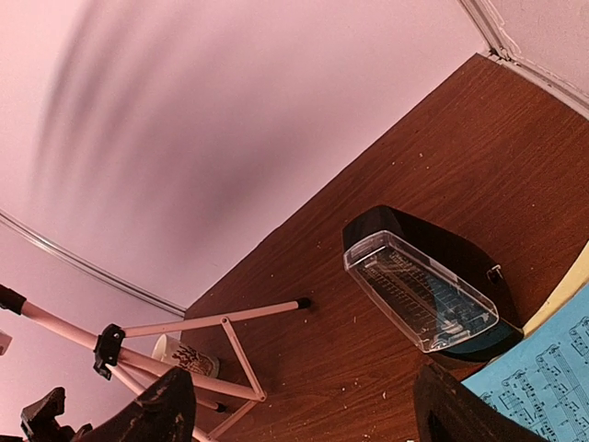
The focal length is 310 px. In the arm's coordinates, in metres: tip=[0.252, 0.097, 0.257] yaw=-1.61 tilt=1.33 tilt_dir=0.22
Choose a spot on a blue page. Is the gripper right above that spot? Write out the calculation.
Blue page: at (537, 384)
Where the gripper would land: (504, 408)
Error right in the image ~ 0.036 m
Error up in the image ~ 0.009 m
Image right, in the arm's axes = (cos(yaw), sin(yaw)) = (cos(-1.61), sin(-1.61)) = (-0.039, -0.999)
Image up, in the arm's axes = (-sin(yaw), cos(yaw)) = (0.999, -0.039)
Move = error right * image right + error up * image up = 0.036 * (-0.039, -0.999) + 0.009 * (0.999, -0.039) = (0.008, -0.036) m
Target = tip + move = (0.252, 0.097) + (0.008, -0.036) = (0.260, 0.061) m
Length of the move = sqrt(0.008**2 + (-0.036)**2) = 0.037 m
Lined up (within 0.02 m)? 0.037 >= 0.02, so no
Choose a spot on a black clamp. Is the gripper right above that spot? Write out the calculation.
Black clamp: at (107, 350)
Where the gripper would land: (504, 408)
Error right in the image ~ -0.328 m
Error up in the image ~ 0.088 m
Image right, in the arm's axes = (cos(yaw), sin(yaw)) = (cos(-1.61), sin(-1.61)) = (-0.039, -0.999)
Image up, in the arm's axes = (-sin(yaw), cos(yaw)) = (0.999, -0.039)
Move = error right * image right + error up * image up = -0.328 * (-0.039, -0.999) + 0.088 * (0.999, -0.039) = (0.101, 0.324) m
Target = tip + move = (0.252, 0.097) + (0.101, 0.324) = (0.353, 0.421) m
Length of the move = sqrt(0.101**2 + 0.324**2) = 0.339 m
Lined up (within 0.02 m)? 0.339 >= 0.02, so no
